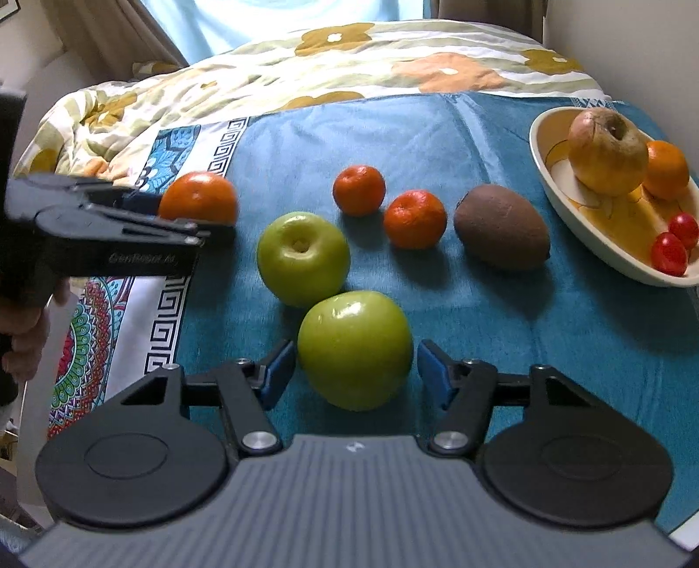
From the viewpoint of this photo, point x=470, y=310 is 0.18 m away.
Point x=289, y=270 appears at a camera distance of 0.16 m.
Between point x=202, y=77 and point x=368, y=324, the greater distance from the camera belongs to point x=202, y=77.
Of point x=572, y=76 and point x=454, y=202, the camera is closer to point x=454, y=202.
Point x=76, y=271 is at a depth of 0.11 m.
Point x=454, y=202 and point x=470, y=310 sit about 0.09 m from each other.
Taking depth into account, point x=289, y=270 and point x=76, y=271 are 0.11 m apart.
